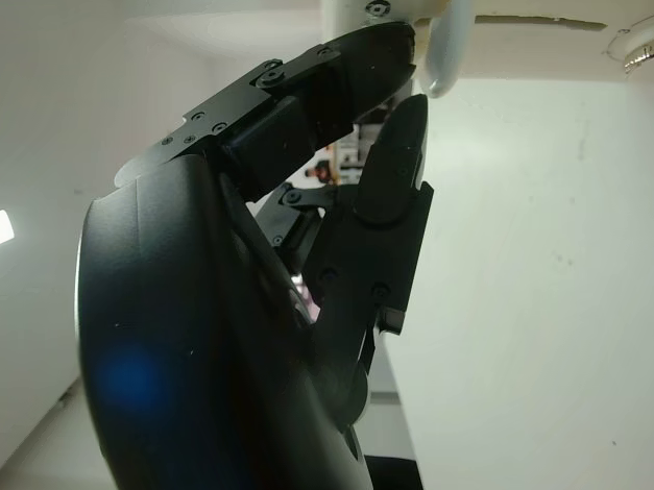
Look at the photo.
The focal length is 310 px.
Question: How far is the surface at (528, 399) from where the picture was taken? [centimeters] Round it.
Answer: Its depth is about 27 centimetres.

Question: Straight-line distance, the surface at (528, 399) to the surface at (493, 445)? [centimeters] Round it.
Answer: Close to 9 centimetres.

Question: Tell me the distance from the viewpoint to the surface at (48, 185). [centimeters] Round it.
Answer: 257 centimetres from the camera.

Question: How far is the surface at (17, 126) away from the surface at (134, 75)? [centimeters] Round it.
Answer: 120 centimetres

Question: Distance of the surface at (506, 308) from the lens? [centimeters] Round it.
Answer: The depth is 30 centimetres.

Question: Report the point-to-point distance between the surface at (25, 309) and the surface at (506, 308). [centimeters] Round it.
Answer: approx 367 centimetres

